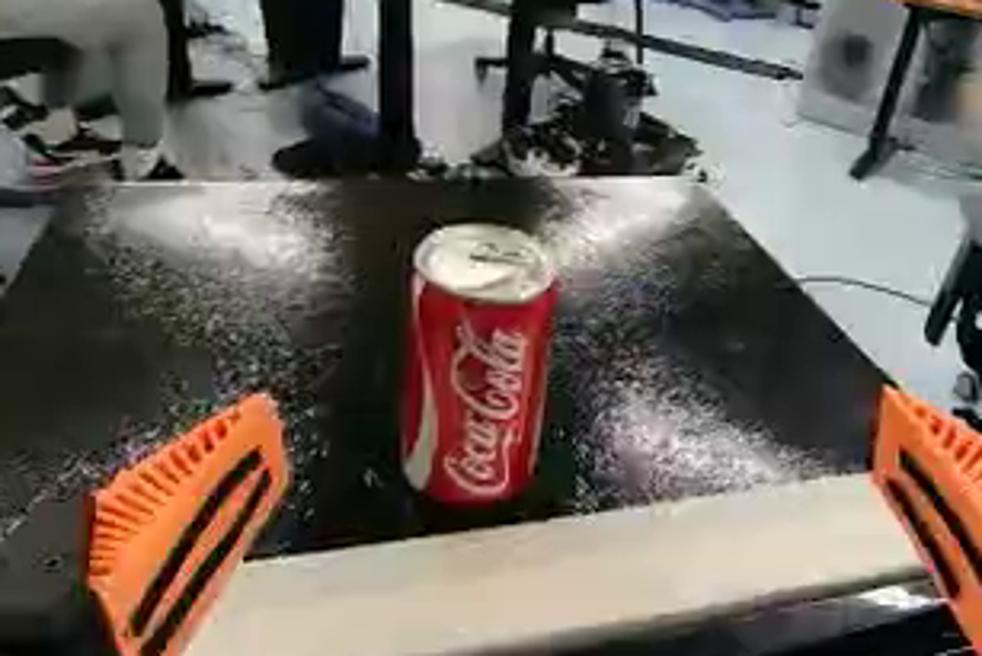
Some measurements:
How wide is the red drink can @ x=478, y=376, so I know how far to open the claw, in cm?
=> 5 cm
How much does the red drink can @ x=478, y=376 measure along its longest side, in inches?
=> 5 in
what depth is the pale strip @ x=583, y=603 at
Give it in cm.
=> 28 cm
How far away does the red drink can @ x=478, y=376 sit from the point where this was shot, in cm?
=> 29 cm
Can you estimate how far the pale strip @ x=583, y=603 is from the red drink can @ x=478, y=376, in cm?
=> 9 cm
